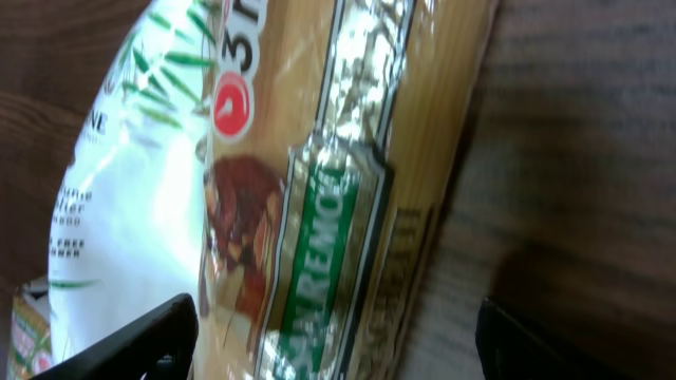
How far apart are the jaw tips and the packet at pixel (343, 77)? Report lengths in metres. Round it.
Roughly 0.06 metres
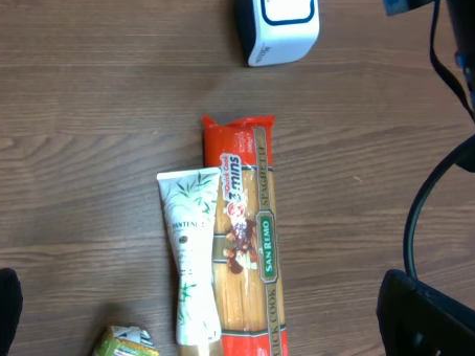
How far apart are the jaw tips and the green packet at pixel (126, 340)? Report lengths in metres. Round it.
Roughly 0.28 metres
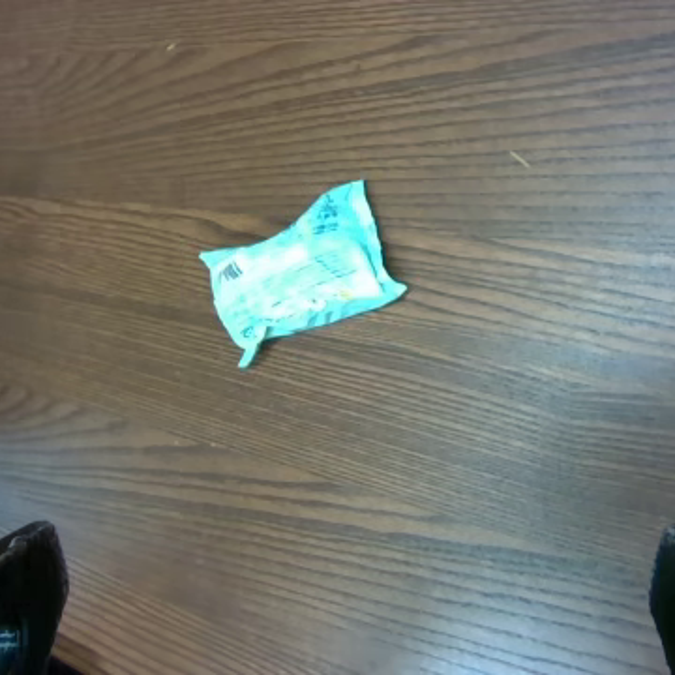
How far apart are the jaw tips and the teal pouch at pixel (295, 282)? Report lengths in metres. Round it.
Roughly 0.28 metres
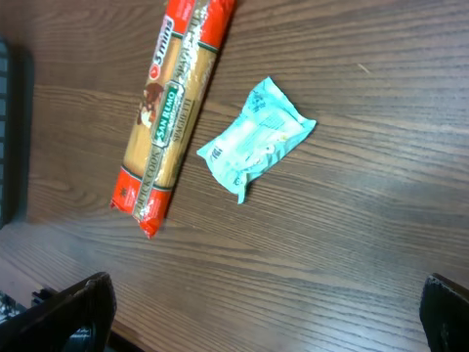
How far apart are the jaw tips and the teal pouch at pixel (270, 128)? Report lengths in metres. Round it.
Roughly 0.25 metres
